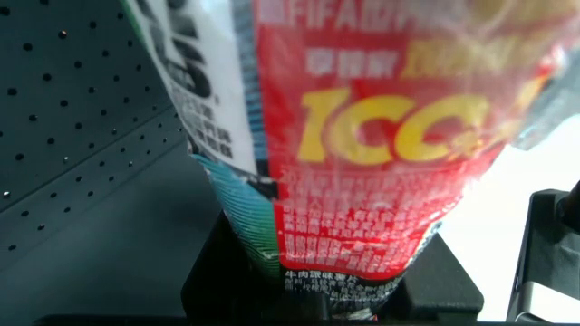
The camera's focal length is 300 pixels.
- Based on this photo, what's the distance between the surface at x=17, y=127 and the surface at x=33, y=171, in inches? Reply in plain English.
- The estimated distance from the surface at x=33, y=171 to the surface at x=17, y=127 is 1.7 in.
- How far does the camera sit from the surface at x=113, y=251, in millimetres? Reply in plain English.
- In camera coordinates, the surface at x=113, y=251 has a depth of 288 mm.
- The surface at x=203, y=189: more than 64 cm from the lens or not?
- no
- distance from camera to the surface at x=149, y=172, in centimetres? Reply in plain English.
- Along the camera's viewing axis, the surface at x=149, y=172 is 35.0 cm out.
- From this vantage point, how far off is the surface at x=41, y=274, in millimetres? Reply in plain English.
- From the lens, the surface at x=41, y=274 is about 264 mm away.
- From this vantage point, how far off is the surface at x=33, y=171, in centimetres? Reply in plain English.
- The depth of the surface at x=33, y=171 is 24.8 cm.
